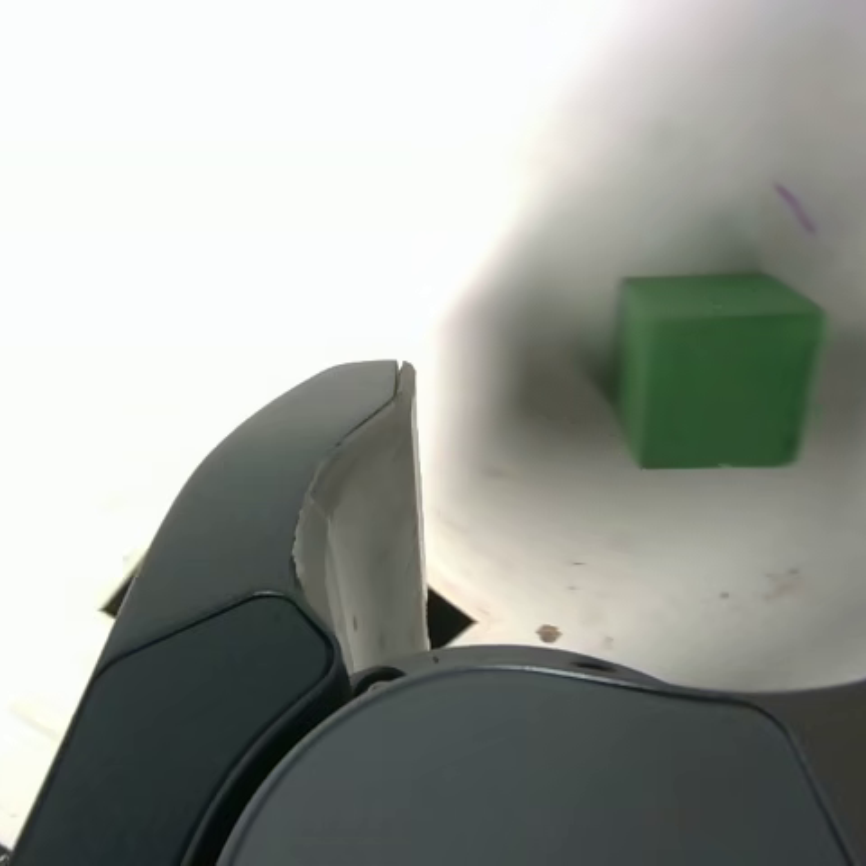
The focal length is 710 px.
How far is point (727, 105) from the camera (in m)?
0.178
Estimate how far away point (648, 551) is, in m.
0.236
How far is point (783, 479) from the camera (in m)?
0.221
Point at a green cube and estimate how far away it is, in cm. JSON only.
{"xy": [713, 361], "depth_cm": 16.8}
